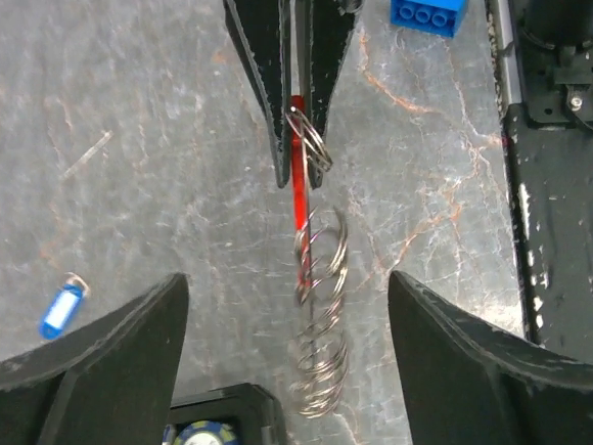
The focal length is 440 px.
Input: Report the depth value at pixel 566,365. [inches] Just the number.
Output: 3.0
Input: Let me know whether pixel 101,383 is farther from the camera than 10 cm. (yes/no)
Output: no
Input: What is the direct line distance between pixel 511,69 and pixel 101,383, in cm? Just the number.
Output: 41.8
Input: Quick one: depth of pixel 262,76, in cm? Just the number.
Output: 14.5
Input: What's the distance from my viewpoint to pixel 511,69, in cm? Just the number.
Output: 39.1
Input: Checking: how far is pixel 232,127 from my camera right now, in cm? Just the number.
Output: 42.1
